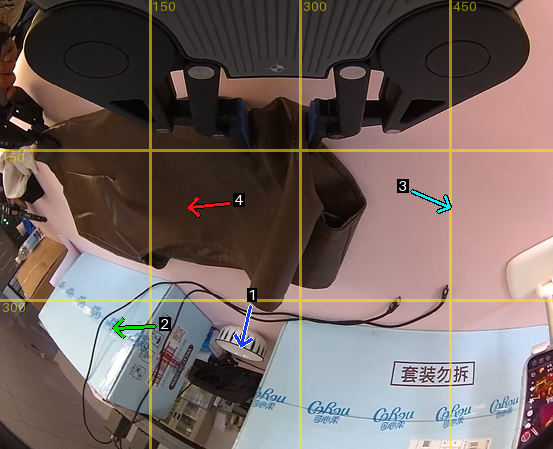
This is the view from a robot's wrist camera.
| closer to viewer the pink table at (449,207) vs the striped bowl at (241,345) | the pink table |
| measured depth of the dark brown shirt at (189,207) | 0.226 m |
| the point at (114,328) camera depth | 0.390 m |
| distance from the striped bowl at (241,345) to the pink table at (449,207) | 0.435 m |
